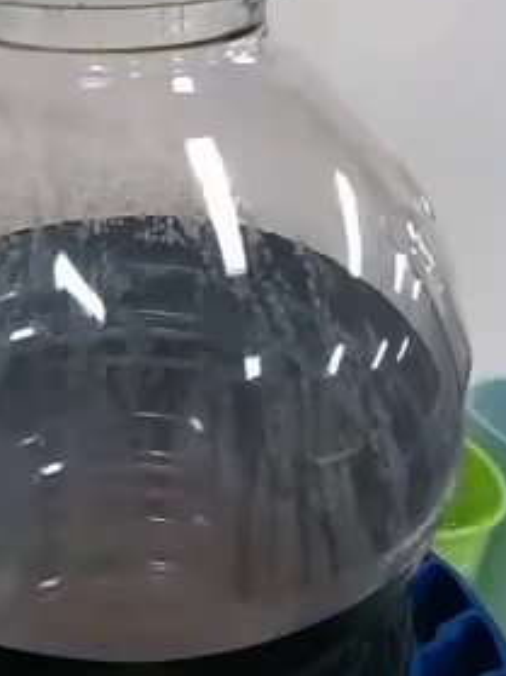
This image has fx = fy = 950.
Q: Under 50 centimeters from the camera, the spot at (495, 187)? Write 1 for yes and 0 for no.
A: 0
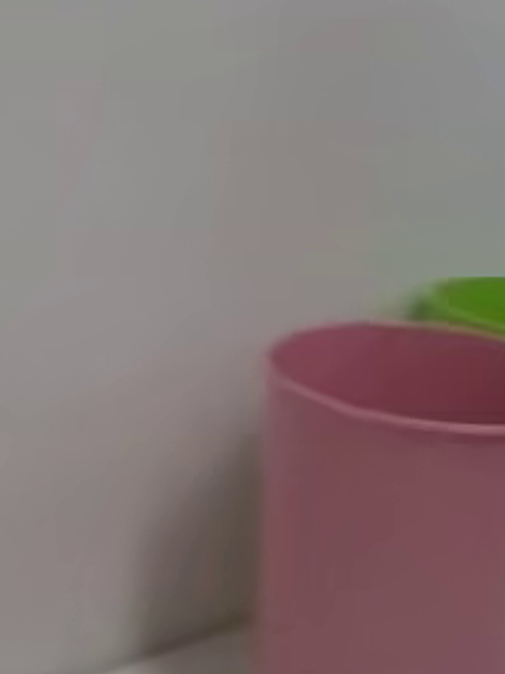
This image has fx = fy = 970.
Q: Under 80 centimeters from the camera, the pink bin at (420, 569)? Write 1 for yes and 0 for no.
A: 1
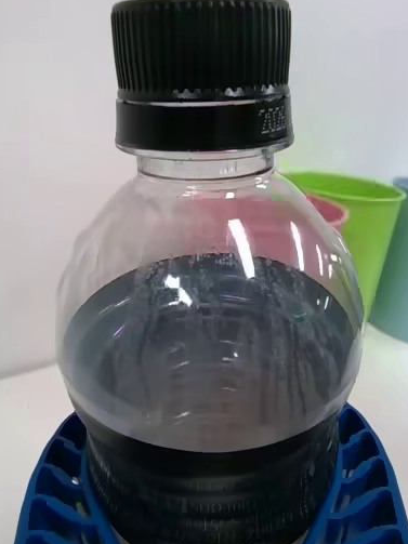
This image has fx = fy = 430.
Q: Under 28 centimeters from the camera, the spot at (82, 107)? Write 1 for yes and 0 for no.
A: 0
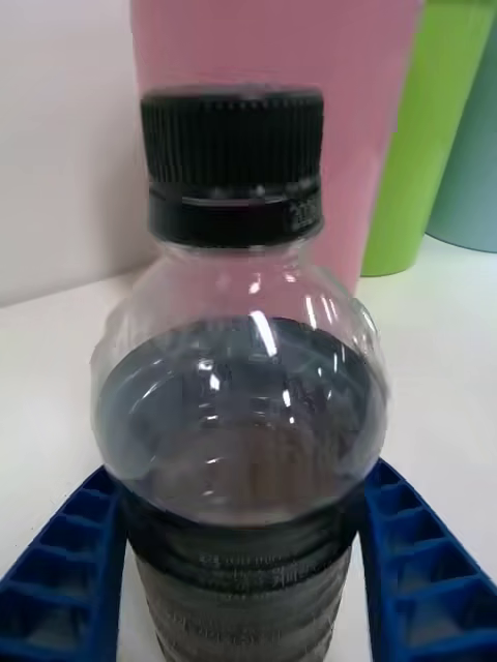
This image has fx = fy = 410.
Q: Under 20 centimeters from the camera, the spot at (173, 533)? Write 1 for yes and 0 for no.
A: 1
